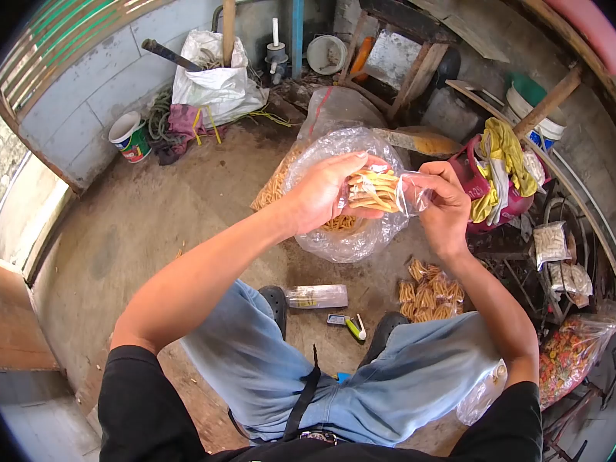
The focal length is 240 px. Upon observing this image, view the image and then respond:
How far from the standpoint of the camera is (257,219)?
25.2 cm

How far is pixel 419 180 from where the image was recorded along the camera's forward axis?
0.252 meters

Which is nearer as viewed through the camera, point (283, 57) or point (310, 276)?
point (310, 276)

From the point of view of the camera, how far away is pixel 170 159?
2.833 feet

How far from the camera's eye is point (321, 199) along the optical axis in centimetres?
24.8

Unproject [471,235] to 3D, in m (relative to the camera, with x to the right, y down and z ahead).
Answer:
(0.747, 0.013, 0.896)

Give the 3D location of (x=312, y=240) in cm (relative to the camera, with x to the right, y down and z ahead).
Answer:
(1.1, 2.4, 60.8)

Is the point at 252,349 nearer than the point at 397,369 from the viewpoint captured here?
Yes

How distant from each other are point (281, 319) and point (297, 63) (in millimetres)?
1207

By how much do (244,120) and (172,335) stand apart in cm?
98.0

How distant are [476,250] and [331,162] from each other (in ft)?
3.304

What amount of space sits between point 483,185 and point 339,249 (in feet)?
1.465

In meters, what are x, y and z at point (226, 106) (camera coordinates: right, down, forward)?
(-0.359, -0.549, 0.889)

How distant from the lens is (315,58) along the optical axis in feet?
3.711

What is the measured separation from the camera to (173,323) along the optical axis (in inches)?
8.65

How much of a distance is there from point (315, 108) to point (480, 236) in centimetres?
92.3

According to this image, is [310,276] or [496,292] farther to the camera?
[310,276]

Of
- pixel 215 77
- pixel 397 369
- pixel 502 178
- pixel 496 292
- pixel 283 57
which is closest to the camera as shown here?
pixel 496 292

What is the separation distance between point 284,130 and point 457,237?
34.58 inches

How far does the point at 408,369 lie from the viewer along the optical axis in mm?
347

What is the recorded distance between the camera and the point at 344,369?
0.675 m

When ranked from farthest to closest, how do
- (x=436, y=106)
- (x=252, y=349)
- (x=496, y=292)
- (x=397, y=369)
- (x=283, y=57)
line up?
1. (x=283, y=57)
2. (x=436, y=106)
3. (x=397, y=369)
4. (x=252, y=349)
5. (x=496, y=292)

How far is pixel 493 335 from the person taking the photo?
0.252 m
